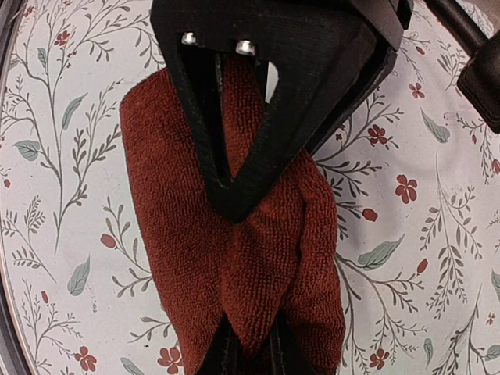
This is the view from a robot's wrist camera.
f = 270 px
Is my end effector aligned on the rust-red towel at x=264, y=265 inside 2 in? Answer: yes
